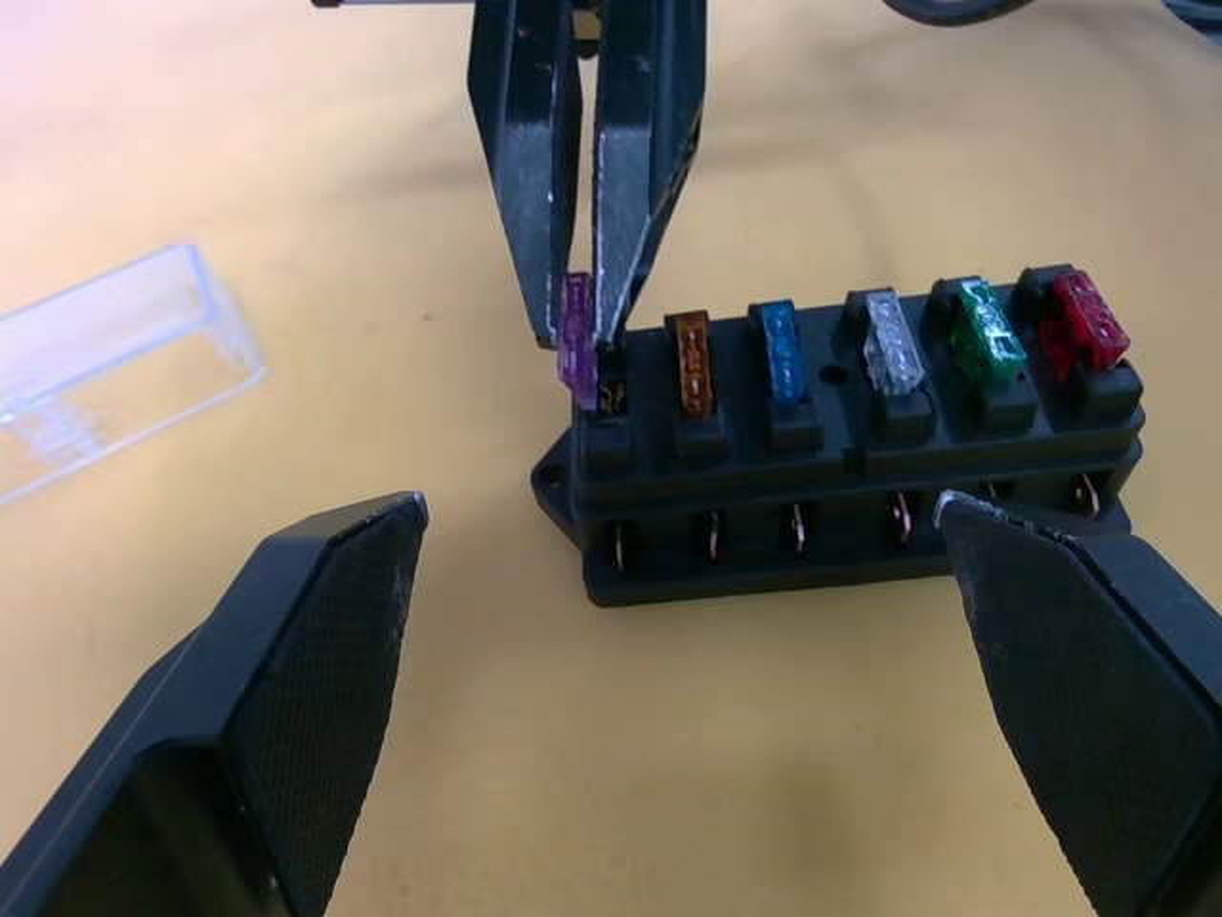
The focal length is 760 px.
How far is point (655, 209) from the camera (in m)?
0.103
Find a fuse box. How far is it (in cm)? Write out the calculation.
Pixel: (774, 447)
Edges: (534, 478), (1138, 401)
Size in pixels = sqrt((1138 - 534)**2 + (478 - 401)**2) = 609 px
True size ~ 10.0 cm
Distance = focal length * true size / size in pixels = 760 * 10.0 / 609 = 12.5 cm
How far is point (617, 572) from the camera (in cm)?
12.6
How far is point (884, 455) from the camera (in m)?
0.116
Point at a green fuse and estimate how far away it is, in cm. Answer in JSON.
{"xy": [990, 354], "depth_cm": 11.4}
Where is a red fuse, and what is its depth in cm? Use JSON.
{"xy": [1079, 333], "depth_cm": 11.6}
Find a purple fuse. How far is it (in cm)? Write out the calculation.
Pixel: (575, 339)
Edges: (572, 274), (579, 406)
Size in pixels = sqrt((579 - 572)**2 + (406 - 274)**2) = 132 px
True size ~ 2.0 cm
Distance = focal length * true size / size in pixels = 760 * 2.0 / 132 = 11.5 cm
